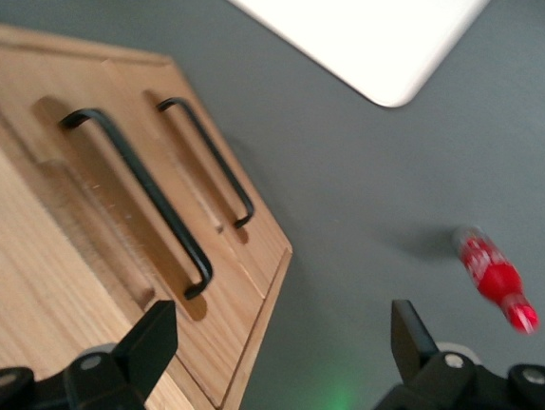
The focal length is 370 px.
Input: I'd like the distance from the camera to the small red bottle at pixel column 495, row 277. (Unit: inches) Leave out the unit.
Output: 17.1
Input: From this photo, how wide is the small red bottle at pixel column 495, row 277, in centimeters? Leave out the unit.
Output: 5.4
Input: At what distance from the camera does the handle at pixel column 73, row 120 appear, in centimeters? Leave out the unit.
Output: 27.3
